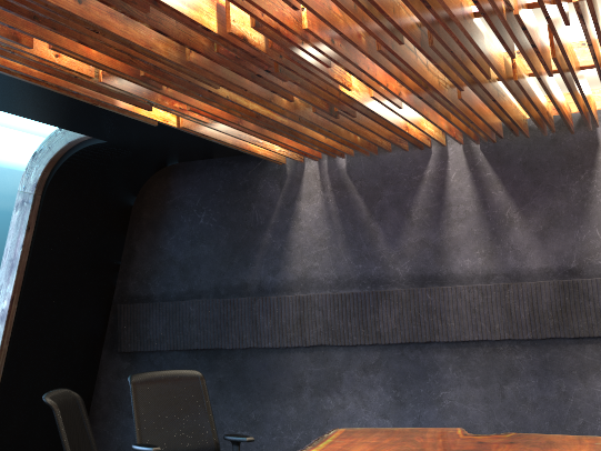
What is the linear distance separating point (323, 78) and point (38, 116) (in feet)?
7.53

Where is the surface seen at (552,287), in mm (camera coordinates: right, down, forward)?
(2019, 469, 8307)

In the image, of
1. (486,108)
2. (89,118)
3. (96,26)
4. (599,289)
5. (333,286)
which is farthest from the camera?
(333,286)

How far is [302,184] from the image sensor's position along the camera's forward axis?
911cm

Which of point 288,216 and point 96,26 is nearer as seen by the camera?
point 96,26

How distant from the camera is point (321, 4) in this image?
4596mm

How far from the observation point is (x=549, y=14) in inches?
191

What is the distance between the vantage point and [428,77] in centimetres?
609

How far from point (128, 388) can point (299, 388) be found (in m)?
1.73

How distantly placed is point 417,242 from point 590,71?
2212 mm

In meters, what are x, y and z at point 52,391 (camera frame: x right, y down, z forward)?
(-1.22, 0.81, 4.89)

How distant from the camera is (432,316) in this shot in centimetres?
862

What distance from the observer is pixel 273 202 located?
30.2 feet

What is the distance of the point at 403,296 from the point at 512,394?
1.15 meters

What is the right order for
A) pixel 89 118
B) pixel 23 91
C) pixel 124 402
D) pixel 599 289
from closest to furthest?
pixel 23 91
pixel 89 118
pixel 599 289
pixel 124 402

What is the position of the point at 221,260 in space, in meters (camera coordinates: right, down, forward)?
(-0.75, 0.32, 9.33)

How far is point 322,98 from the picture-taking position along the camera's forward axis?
6336 mm

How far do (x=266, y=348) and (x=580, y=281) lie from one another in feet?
9.11

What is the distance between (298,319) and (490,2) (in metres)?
4.92

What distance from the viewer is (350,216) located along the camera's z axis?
893 centimetres

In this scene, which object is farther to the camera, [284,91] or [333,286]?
[333,286]

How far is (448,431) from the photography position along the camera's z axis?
637 cm

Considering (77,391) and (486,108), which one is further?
(77,391)
